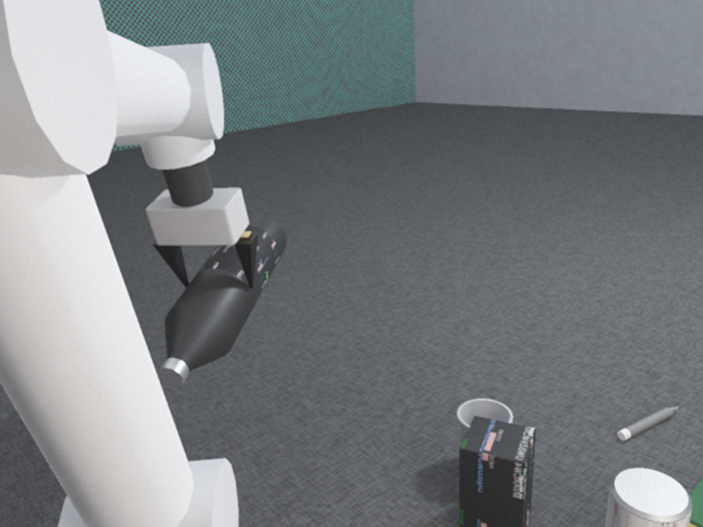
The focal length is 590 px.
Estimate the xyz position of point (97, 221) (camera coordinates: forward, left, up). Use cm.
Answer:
(29.9, 12.8, 2.1)

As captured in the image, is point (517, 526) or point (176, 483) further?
point (517, 526)

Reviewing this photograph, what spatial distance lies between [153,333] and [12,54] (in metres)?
1.104

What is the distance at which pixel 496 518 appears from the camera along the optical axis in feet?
2.158

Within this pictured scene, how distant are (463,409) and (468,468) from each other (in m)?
0.145

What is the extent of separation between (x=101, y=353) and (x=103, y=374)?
1.3cm

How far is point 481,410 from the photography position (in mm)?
802

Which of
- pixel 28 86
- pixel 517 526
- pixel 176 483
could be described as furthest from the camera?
pixel 517 526

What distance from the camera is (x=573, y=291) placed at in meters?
1.299

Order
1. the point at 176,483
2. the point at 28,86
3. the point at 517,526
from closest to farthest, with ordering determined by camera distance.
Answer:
the point at 28,86 → the point at 176,483 → the point at 517,526

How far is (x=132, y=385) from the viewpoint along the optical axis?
13.40 inches

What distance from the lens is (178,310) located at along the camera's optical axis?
0.701m

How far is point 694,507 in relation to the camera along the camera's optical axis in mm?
666

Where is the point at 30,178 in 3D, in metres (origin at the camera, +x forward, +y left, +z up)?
(0.253, 0.137, 0.036)

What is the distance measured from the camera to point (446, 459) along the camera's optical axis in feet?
2.662

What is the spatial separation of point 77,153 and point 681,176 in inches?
93.09

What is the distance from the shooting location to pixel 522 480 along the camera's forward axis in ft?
2.049

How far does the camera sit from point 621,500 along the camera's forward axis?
22.74 inches

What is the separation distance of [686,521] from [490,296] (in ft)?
2.500

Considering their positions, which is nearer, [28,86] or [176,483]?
[28,86]

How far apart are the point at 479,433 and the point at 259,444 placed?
0.355 m

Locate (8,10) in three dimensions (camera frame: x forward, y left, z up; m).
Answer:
(0.199, 0.115, 0.085)
